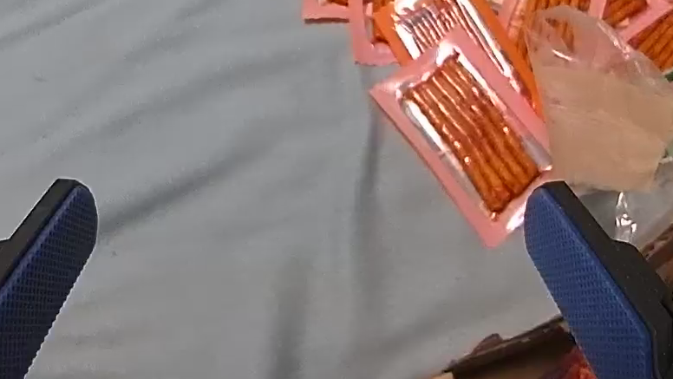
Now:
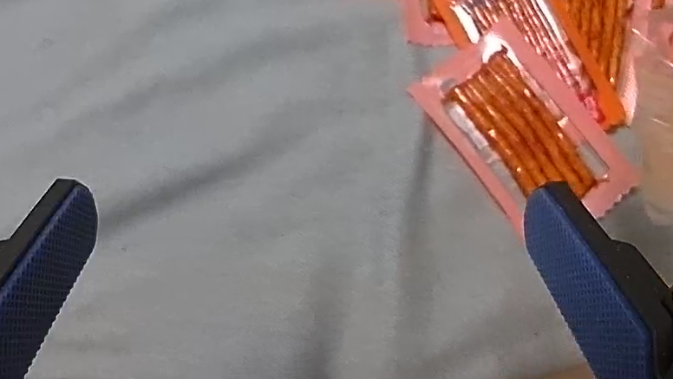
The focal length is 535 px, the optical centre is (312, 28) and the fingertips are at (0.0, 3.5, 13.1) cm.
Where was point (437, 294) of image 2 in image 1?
[391, 283]
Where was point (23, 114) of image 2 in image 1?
[19, 141]
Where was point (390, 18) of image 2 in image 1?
[341, 42]
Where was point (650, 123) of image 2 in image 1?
[550, 108]
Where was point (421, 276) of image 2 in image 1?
[376, 267]
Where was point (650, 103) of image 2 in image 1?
[548, 90]
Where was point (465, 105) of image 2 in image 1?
[420, 104]
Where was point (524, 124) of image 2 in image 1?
[472, 120]
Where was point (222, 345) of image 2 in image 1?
[203, 334]
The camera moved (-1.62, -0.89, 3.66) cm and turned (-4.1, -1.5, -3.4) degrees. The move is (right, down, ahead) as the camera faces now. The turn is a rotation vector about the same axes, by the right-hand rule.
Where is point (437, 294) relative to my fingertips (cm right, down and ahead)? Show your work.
Same point in image 1: (391, 283)
Lens distortion: too large to triangulate
Depth ≈ 20.9 cm
Right of the camera ≈ 5.5 cm
Down from the camera ≈ 11.6 cm
From the fingertips = (right, down, depth) - fingertips = (5.5, 11.6, 20.9) - (0.0, 3.5, 13.1) = (5.5, 8.1, 7.8) cm
Between the fingers? no
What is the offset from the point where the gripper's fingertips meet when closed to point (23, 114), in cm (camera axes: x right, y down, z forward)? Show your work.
Same point in image 1: (19, 141)
Lens distortion: too large to triangulate
Depth ≈ 27.9 cm
Right of the camera ≈ -16.9 cm
Down from the camera ≈ 5.0 cm
From the fingertips = (right, down, depth) - fingertips = (-16.9, 5.0, 27.9) - (0.0, 3.5, 13.1) = (-16.9, 1.5, 14.8) cm
Between the fingers? no
